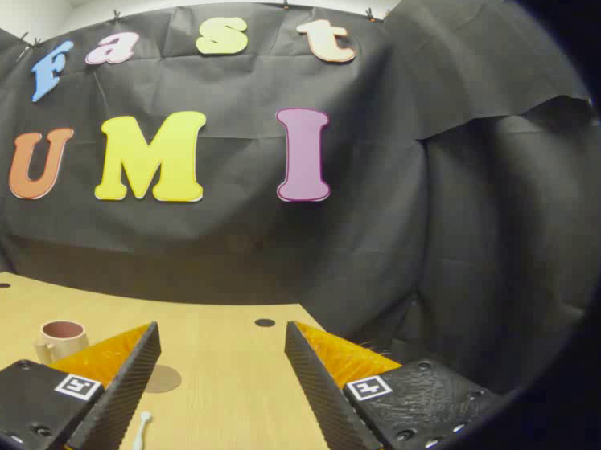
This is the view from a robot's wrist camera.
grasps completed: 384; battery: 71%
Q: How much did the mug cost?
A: I can't tell from the photo.
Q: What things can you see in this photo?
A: I can see a mug, a flat round disc, a thin pale object, a table, two gripper fingers, and colorful letters on a dark curtain.
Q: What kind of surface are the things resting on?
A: A light wooden tabletop.
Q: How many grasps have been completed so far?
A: 384 grasps have been completed.
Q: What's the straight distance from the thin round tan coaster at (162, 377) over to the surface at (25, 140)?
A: About 118.8 cm.
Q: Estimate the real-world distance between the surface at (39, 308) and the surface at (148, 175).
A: About 60.7 cm.
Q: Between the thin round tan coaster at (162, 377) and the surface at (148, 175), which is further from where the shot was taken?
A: The surface at (148, 175).
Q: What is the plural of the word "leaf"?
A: Leaves.
